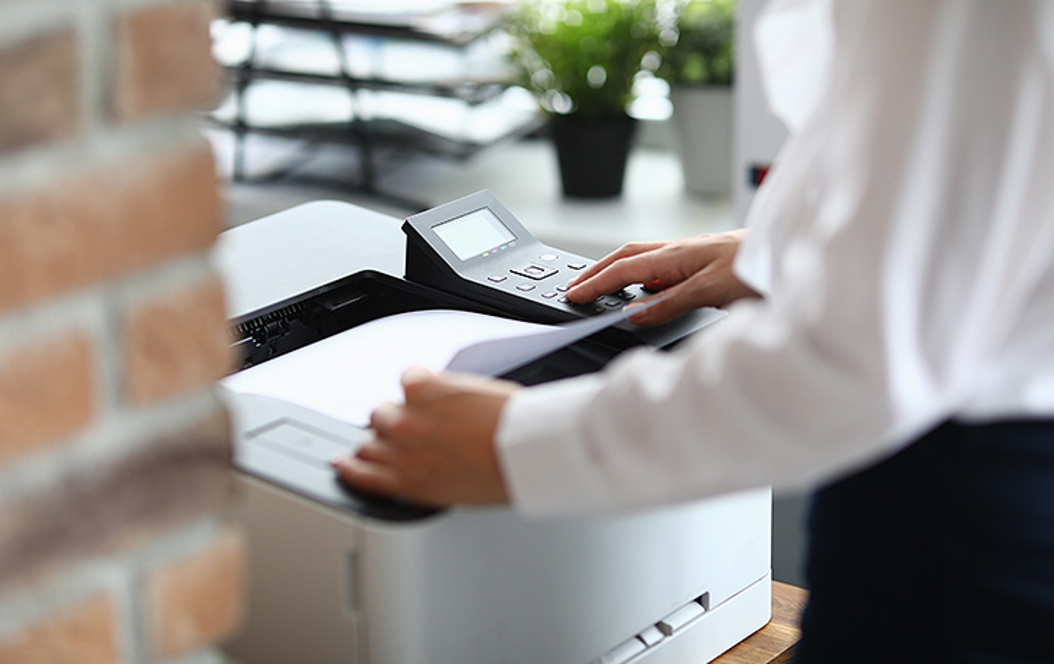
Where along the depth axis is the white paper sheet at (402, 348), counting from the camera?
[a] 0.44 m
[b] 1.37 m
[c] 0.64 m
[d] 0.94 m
[b] 1.37 m

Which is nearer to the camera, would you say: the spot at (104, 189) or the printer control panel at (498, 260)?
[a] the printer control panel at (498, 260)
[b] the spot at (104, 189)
[b] the spot at (104, 189)

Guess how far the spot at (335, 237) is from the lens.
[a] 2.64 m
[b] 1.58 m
[b] 1.58 m

